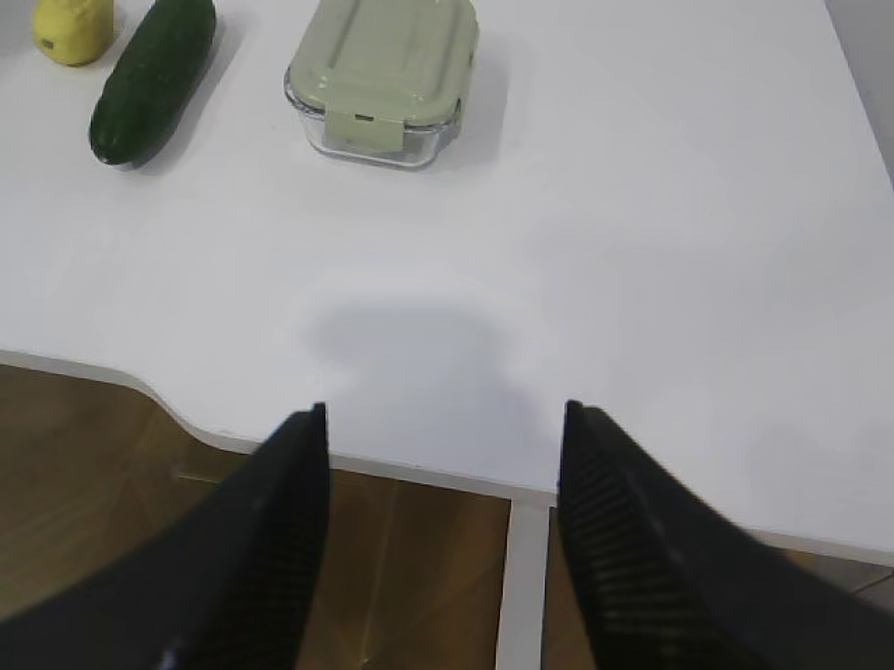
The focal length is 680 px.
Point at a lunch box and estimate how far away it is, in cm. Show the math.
Position in the image: (384, 77)
Opposite edges: (284, 85), (468, 85)
Apparent size = 468 − 284 = 184 px
Actual size ≈ 10.9 cm
Distance = focal length × actual size / apparent size = 680 × 10.9 / 184 = 40.3 cm
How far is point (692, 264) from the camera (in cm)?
41.7
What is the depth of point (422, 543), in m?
1.108
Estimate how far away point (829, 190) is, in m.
0.467
